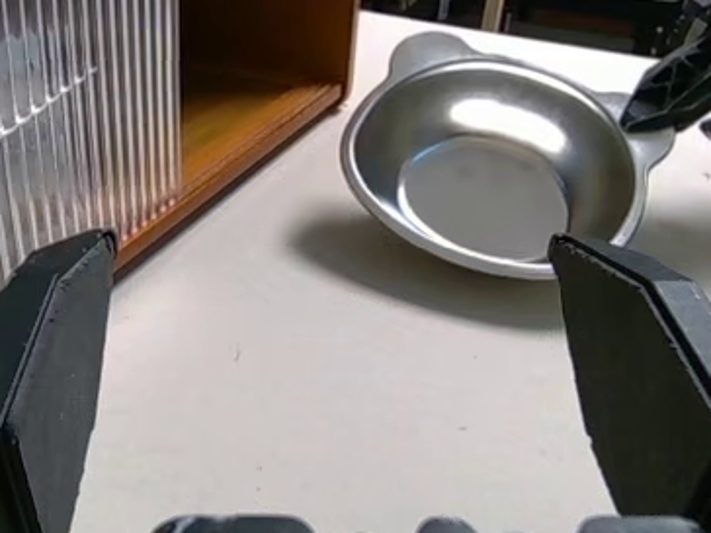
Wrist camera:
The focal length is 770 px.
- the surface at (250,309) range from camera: 330 millimeters
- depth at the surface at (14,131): 257 millimeters
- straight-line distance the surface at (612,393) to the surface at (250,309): 247 millimeters
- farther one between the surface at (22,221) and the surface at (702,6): the surface at (702,6)
